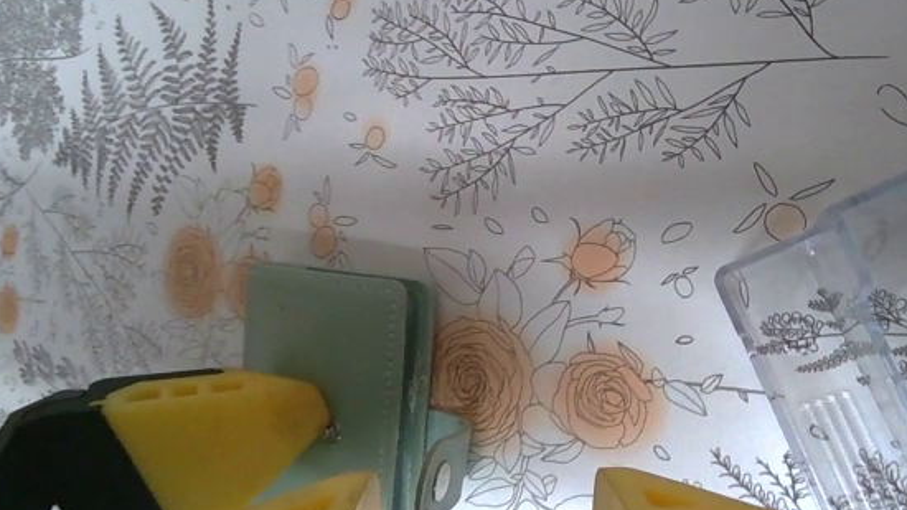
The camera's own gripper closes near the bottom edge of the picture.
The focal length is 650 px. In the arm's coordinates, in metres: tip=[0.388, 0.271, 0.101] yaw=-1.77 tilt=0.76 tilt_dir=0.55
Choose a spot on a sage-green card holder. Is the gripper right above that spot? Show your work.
Sage-green card holder: at (352, 335)
Where the gripper would land: (666, 416)
Error right in the image ≈ -0.095 m
Error up in the image ≈ 0.022 m
Image right, in the arm's axes = (cos(yaw), sin(yaw)) = (cos(-1.77), sin(-1.77)) = (-0.198, -0.980)
Image up, in the arm's axes = (-sin(yaw), cos(yaw)) = (0.980, -0.198)
Move = error right × image right + error up × image up = -0.095 × (-0.198, -0.980) + 0.022 × (0.980, -0.198) = (0.040, 0.089) m
Target = tip + move = (0.388, 0.271) + (0.040, 0.089) = (0.428, 0.360) m
Length of the move = √(0.040² + 0.089²) = 0.098 m
Lined up (within 0.02 m)? 0.098 ≥ 0.02, so no
